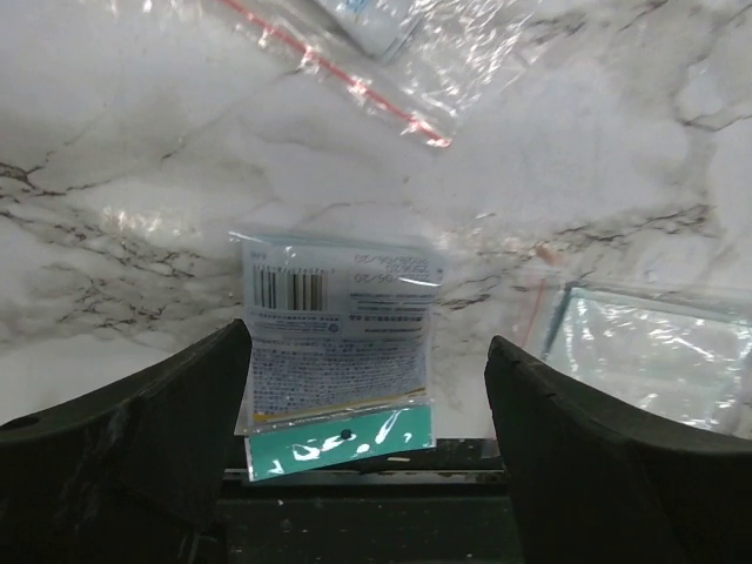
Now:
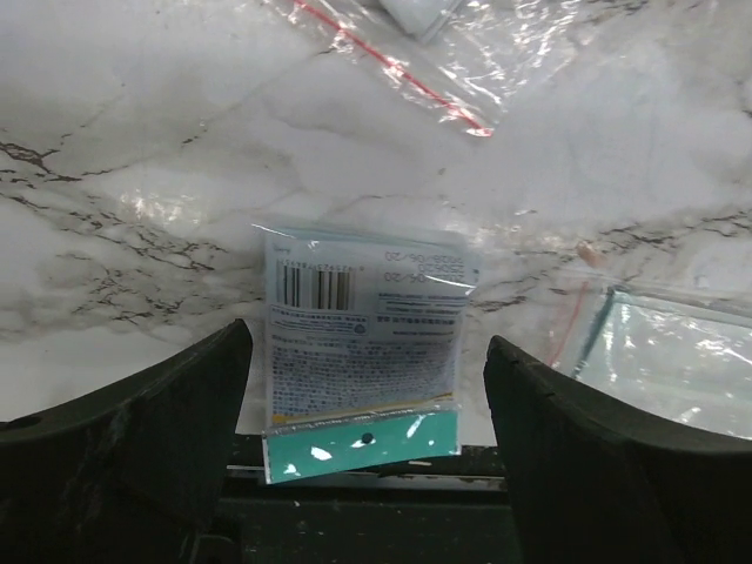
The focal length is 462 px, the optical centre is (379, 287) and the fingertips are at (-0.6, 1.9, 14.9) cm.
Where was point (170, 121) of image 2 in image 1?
[150, 138]
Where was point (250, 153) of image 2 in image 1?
[226, 166]
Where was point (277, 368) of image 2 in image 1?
[257, 368]
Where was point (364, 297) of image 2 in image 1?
[337, 298]
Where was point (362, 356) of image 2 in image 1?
[337, 354]
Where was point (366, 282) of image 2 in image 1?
[337, 284]
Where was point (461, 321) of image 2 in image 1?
[428, 318]
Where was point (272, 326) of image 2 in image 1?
[250, 328]
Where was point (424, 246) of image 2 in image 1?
[391, 248]
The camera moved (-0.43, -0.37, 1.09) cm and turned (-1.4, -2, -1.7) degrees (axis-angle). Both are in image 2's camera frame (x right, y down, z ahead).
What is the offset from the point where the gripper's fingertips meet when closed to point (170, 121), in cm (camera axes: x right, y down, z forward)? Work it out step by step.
Same point in image 1: (150, 138)
Lens distortion: small
With the camera's turn undone = (150, 138) rotated by (1.4, 2, 1.7) degrees = (173, 122)
Disparity in x = 173 - 170 = 3 px, too small to triangulate
Estimated depth: about 13.6 cm
Right of the camera = (x - centre x) * depth / focal length = (170 - 379) * 13.6 / 462 = -6.2 cm
Down from the camera = (y - centre y) * depth / focal length = (121 - 287) * 13.6 / 462 = -4.9 cm
Offset = (right, down, depth) - fingertips = (-6.2, -4.9, 13.6) - (-0.6, 1.9, 14.9) = (-5.6, -6.8, -1.3) cm
Would closing now pinch that exact spot? no
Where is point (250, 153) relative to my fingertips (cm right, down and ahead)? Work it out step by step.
Same point in image 1: (226, 166)
Lens distortion: small
With the camera's turn undone = (226, 166) rotated by (1.4, 2, 1.7) degrees = (247, 151)
Disparity in x = 247 - 250 = -3 px, too small to triangulate
Estimated depth: about 14.2 cm
Right of the camera = (x - centre x) * depth / focal length = (250 - 379) * 14.2 / 462 = -4.0 cm
Down from the camera = (y - centre y) * depth / focal length = (153 - 287) * 14.2 / 462 = -4.1 cm
Offset = (right, down, depth) - fingertips = (-4.0, -4.1, 14.2) - (-0.6, 1.9, 14.9) = (-3.4, -6.0, -0.7) cm
Would closing now pinch that exact spot? no
